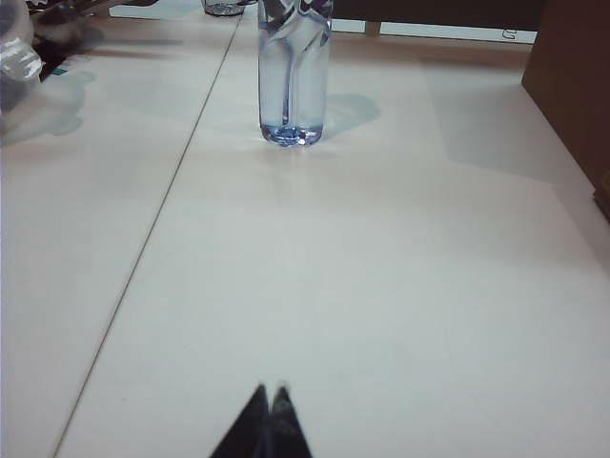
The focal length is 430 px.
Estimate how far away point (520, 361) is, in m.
0.253
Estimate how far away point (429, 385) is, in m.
0.238
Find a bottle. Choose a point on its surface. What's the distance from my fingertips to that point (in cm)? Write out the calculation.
Where the fingertips would meet: at (270, 403), depth ≈ 9.5 cm
Bottle: at (293, 26), depth ≈ 34.3 cm
Forward = object depth − fingertip depth = 34.3 − 9.5 = 24.8 cm
Right of the fingertips ≈ -0.7 cm
Down from the fingertips ≈ -19.9 cm
Total distance = √(forward² + right² + down²) = √(24.8² + (-0.7)² + (-19.9)²) = 31.8 cm
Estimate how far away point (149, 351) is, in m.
0.245
